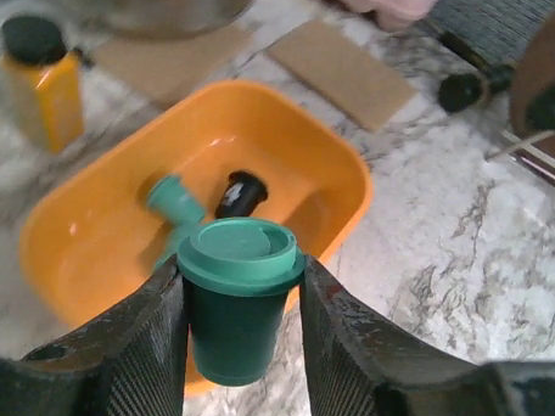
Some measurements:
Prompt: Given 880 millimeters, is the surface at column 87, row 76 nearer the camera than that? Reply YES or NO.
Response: YES

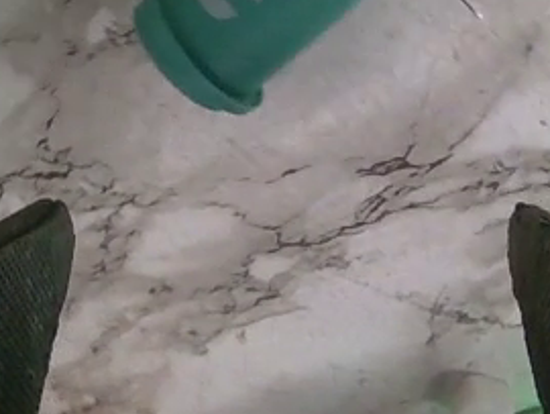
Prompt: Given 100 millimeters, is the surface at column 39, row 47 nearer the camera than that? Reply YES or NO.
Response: NO

